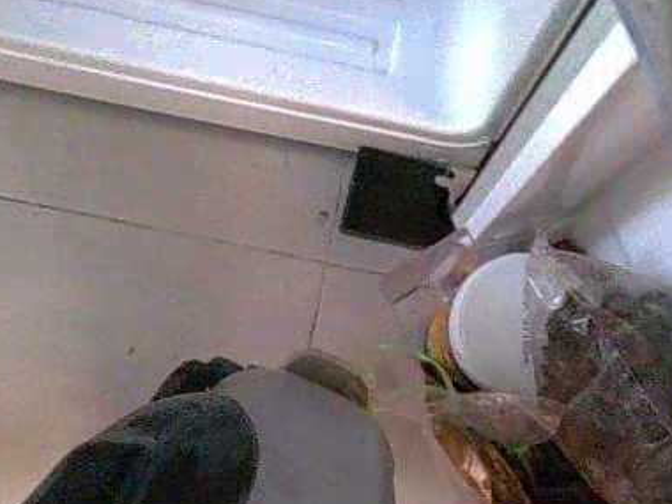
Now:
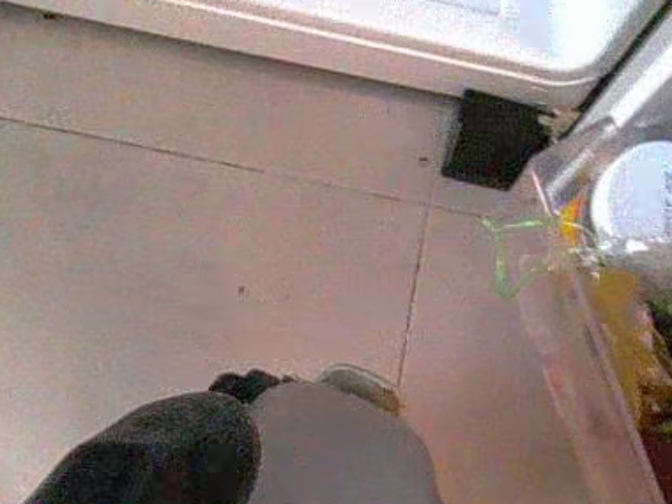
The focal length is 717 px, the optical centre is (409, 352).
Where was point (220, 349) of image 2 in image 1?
[108, 411]
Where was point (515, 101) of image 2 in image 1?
[412, 158]
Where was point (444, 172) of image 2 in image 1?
[343, 227]
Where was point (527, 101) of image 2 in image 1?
[425, 158]
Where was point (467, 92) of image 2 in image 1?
[363, 149]
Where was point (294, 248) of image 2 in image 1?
[185, 307]
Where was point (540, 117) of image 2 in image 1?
[437, 177]
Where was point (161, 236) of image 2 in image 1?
[48, 295]
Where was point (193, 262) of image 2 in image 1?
[81, 322]
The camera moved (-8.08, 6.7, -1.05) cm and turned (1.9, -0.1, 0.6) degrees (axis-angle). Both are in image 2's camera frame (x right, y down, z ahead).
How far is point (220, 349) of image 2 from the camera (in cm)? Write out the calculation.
Same point in image 1: (108, 411)
Lens distortion: small
Corrected for the turn = (108, 411) rotated by (-1.9, 0.1, -0.6) degrees = (109, 438)
Disparity in x = 109 - 220 = -111 px
Pixels from centre = 109 - 409 = -300 px
Depth = (focal length * move right - pixels from centre * move ahead) / disparity = (717 * (-8.08) - (-300) * (-1.05)) / (-111) = (-5793.36 - 315) / (-111) = -6108.36 / (-111) = 55.0 cm
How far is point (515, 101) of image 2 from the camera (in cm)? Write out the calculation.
Same point in image 1: (412, 158)
Lens distortion: small
Corrected for the turn = (412, 158) rotated by (-1.9, 0.1, -0.6) degrees = (411, 183)
Disparity in x = 411 - 515 = -104 px
Pixels from centre = 411 - 409 = 2 px
Depth = (focal length * move right - pixels from centre * move ahead) / disparity = (717 * (-8.08) - 2 * (-1.05)) / (-104) = (-5793.36 - (-2.1)) / (-104) = -5791.26 / (-104) = 55.7 cm
